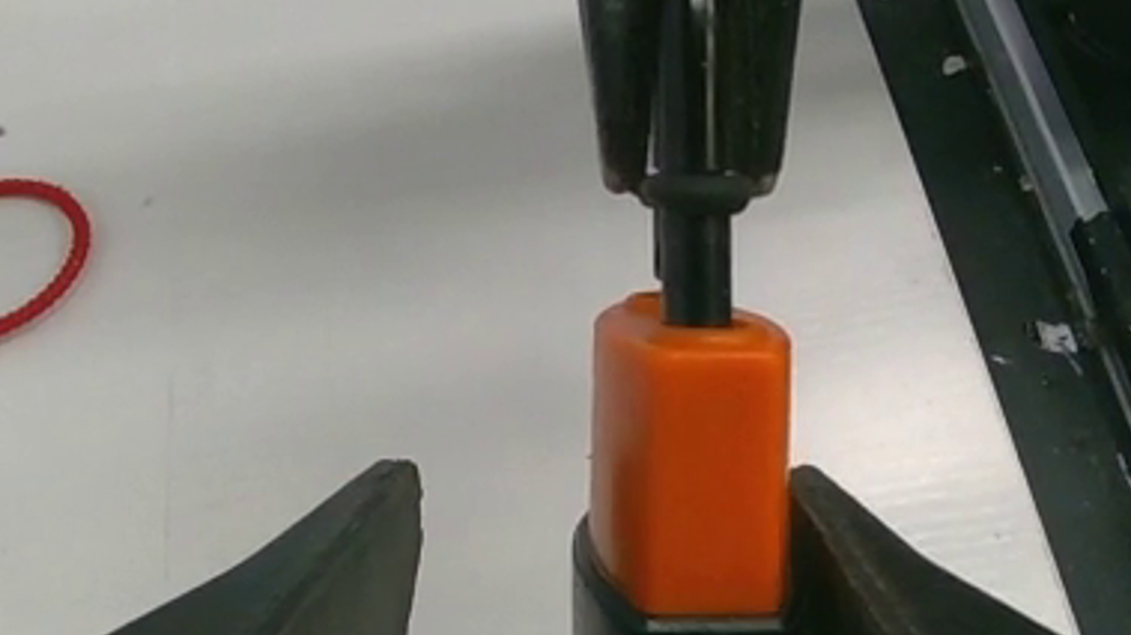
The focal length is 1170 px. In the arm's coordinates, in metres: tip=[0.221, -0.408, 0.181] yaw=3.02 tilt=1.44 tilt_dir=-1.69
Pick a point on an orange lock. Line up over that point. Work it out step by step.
Orange lock: at (687, 400)
Where the gripper would land: (588, 487)
Offset right in the image ≈ 0.012 m
Offset up in the image ≈ -0.013 m (measured in the arm's xy plane; from this camera angle, the point appears above the landing spot)
Image right, in the arm's axes = (cos(yaw), sin(yaw)) = (cos(3.02), sin(3.02)) = (-0.993, 0.121)
Image up, in the arm's axes = (-sin(yaw), cos(yaw)) = (-0.121, -0.993)
Move = offset right * image right + offset up * image up = 0.012 * (-0.993, 0.121) + (-0.013) * (-0.121, -0.993) = (-0.010, 0.014) m
Goal = tip + move = (0.221, -0.408) + (-0.010, 0.014) = (0.211, -0.394) m
Length of the move = sqrt((-0.010)^2 + 0.014^2) = 0.017 m
Lined up before the move (within 0.02 m)? 0.017 < 0.02, so yes
